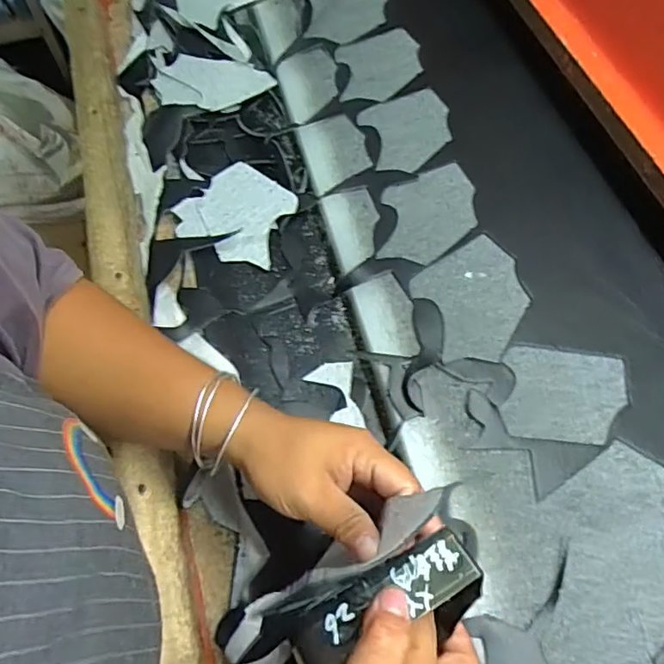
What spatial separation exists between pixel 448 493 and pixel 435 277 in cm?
20.1

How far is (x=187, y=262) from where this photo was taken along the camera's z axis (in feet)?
1.799

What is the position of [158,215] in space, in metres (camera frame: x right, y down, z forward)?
(-0.180, -0.121, 0.575)

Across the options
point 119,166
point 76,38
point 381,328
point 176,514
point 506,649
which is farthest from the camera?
point 76,38

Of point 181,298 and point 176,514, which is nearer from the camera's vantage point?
point 176,514

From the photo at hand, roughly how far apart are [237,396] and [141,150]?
37.6 centimetres

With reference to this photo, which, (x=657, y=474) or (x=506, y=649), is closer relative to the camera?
(x=506, y=649)

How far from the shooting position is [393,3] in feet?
2.386

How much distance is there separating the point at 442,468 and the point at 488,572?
8.1 cm

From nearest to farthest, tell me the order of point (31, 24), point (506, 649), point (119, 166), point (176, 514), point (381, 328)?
1. point (506, 649)
2. point (176, 514)
3. point (381, 328)
4. point (119, 166)
5. point (31, 24)

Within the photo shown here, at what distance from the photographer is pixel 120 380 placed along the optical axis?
1.212 ft

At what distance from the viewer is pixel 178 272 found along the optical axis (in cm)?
54.7

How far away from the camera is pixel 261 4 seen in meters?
0.684

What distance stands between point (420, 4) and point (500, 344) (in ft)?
1.662

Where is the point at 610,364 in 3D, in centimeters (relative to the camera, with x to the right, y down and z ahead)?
(24.1, 2.8, 48.1)

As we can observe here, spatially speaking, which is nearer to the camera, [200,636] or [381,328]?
[200,636]

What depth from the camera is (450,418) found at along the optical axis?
46.2 centimetres

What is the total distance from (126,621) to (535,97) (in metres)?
0.706

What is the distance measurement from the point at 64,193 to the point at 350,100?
1106 millimetres

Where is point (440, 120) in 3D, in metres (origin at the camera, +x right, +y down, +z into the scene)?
(0.121, -0.236, 0.620)

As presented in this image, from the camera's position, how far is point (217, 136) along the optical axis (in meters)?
0.640

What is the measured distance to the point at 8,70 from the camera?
147.0 cm

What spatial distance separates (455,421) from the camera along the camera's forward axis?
460 mm
